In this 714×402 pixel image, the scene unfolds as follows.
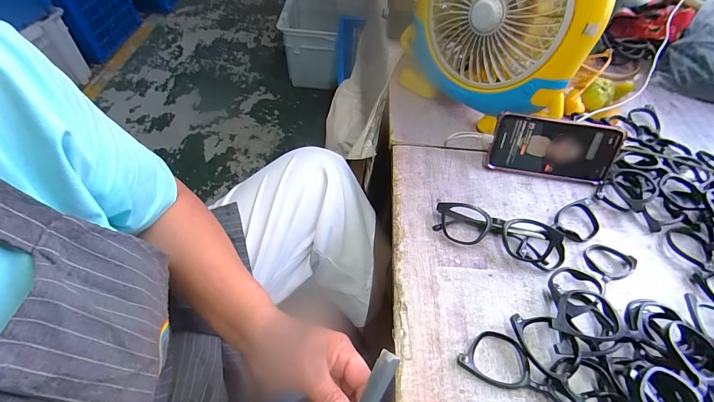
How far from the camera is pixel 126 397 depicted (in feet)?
0.670

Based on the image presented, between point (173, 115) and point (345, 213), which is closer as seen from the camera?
point (345, 213)

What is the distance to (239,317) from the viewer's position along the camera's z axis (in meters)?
0.285

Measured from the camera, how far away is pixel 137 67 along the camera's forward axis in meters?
1.721

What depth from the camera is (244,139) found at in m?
1.480

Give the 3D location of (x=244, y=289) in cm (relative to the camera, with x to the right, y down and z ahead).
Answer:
(-10.3, 8.1, 30.0)

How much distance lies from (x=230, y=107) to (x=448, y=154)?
1.389 metres

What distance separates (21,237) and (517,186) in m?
0.490

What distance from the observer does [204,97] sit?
1620mm

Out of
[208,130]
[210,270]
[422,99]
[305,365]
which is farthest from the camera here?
[208,130]

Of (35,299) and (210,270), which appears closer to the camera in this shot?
(35,299)

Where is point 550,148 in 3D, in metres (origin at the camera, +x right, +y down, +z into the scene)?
(0.264, -0.072, 0.450)

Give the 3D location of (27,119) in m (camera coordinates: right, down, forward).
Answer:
(-0.167, -0.041, 0.167)

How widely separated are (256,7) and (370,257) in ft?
7.204

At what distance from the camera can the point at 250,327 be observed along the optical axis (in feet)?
0.915

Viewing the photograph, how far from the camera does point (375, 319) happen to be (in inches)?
22.64

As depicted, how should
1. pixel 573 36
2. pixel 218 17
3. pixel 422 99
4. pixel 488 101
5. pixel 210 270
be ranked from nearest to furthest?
pixel 210 270 < pixel 573 36 < pixel 488 101 < pixel 422 99 < pixel 218 17

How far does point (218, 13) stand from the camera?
208.3cm

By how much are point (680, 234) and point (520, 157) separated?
0.712ft

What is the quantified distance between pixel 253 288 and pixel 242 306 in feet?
0.068

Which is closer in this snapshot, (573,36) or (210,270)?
(210,270)

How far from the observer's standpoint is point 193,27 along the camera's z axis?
76.07 inches

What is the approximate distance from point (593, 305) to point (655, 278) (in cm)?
12.7
